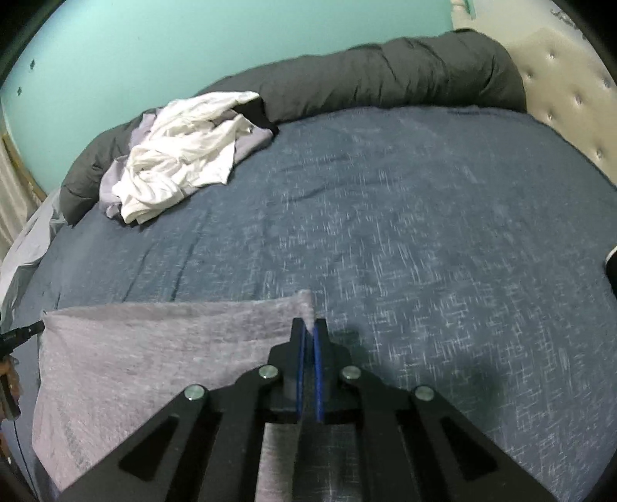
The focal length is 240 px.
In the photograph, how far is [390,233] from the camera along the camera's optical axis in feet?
0.764

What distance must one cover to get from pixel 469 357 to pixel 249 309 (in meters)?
0.184

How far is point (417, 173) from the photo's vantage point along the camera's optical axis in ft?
0.942

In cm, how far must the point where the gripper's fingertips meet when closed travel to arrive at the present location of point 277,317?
6.4

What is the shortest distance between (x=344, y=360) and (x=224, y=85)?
796 millimetres

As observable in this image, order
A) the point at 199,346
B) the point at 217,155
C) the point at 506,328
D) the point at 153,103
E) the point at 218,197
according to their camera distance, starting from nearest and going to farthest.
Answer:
the point at 506,328 → the point at 199,346 → the point at 218,197 → the point at 217,155 → the point at 153,103

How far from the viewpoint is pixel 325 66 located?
0.452 metres

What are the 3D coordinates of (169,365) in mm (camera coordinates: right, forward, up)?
(-131, 181, -94)

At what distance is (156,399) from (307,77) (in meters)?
0.682

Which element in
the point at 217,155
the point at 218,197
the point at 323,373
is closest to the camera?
the point at 323,373

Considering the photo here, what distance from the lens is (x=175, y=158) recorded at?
0.410m

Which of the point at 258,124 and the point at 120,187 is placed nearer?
the point at 120,187

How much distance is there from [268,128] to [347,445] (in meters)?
0.590

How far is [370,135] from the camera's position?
38.8cm

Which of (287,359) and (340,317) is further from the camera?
(340,317)

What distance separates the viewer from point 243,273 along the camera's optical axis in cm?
24.5

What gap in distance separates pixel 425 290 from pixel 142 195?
1.552ft

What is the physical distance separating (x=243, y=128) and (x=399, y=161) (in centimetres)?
36.5

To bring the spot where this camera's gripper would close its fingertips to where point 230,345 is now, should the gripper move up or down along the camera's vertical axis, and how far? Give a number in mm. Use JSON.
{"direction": "down", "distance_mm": 31}

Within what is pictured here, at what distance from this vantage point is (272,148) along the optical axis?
17.70 inches

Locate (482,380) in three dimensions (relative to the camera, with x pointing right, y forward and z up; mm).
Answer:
(128, 123, -85)

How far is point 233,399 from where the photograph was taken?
7.0 cm

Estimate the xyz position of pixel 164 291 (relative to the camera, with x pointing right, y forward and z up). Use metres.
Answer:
(-0.178, 0.254, -0.033)

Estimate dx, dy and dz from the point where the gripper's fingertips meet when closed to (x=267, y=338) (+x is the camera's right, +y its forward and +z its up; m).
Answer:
(-0.034, 0.054, -0.023)

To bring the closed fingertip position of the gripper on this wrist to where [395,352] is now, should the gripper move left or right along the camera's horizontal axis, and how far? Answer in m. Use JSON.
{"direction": "right", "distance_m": 0.064}

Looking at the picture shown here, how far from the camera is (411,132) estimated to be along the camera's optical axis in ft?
1.216

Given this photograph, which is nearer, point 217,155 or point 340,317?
point 340,317
